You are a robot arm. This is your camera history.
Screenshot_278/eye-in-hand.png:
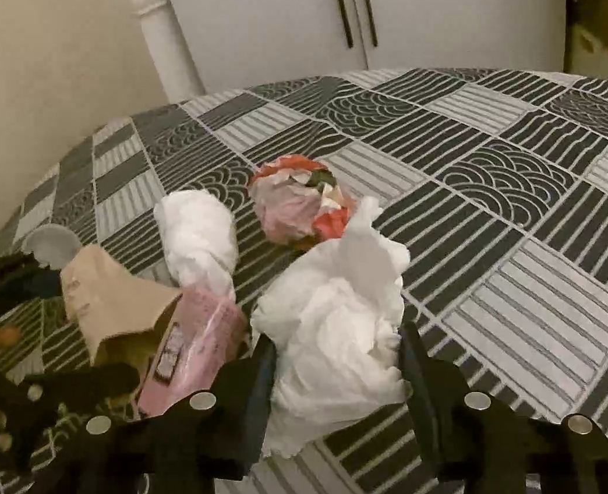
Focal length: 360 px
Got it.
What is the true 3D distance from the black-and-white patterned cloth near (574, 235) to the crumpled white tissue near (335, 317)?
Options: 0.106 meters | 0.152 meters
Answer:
0.152 meters
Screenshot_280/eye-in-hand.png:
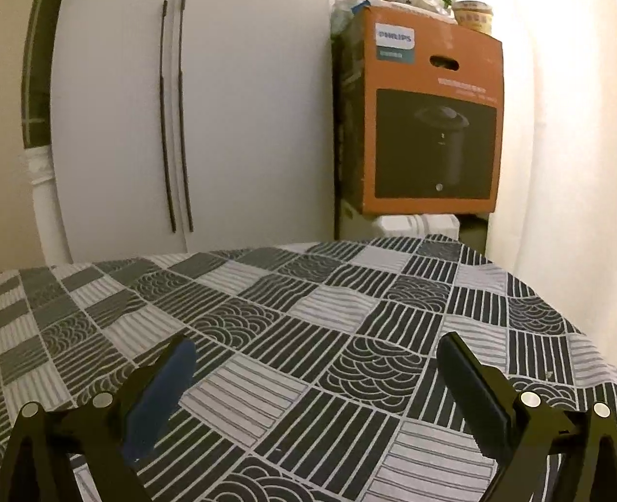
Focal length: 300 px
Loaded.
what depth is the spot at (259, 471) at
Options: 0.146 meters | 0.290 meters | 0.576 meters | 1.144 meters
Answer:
0.146 meters
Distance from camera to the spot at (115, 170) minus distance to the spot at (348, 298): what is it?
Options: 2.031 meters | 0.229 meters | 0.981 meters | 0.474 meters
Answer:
0.474 meters
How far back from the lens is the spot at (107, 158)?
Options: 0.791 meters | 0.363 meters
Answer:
0.791 meters
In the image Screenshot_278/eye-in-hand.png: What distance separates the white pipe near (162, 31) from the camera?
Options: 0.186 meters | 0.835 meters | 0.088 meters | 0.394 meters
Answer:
0.835 meters
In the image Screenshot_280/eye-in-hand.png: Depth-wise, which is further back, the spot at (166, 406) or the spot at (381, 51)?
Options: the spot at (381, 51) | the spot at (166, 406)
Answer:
the spot at (381, 51)
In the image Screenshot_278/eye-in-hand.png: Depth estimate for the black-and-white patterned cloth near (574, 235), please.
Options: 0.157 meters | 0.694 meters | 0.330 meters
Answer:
0.157 meters
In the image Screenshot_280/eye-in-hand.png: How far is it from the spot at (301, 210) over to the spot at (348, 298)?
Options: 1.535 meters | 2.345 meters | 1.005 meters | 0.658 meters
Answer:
0.658 meters
